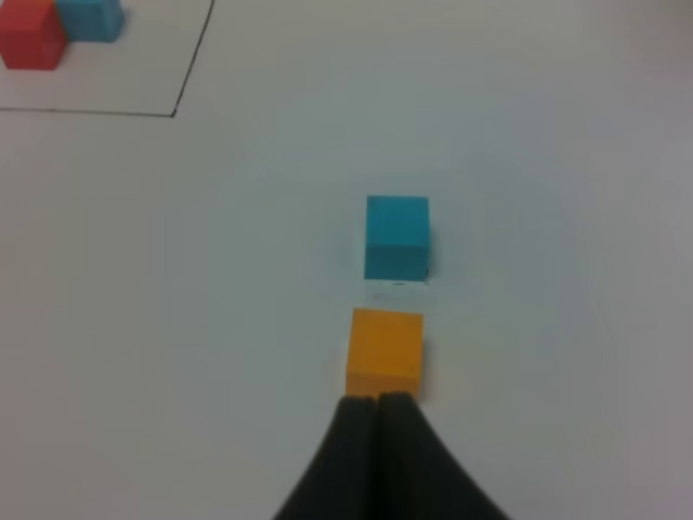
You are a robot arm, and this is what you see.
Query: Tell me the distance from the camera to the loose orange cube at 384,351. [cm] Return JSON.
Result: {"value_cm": 36.1}
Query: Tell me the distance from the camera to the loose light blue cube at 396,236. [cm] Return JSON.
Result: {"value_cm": 40.8}
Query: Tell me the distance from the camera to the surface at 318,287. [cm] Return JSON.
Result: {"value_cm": 42.7}
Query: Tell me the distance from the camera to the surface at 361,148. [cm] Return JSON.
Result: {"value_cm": 50.7}
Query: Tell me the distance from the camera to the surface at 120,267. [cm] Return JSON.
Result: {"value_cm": 43.1}
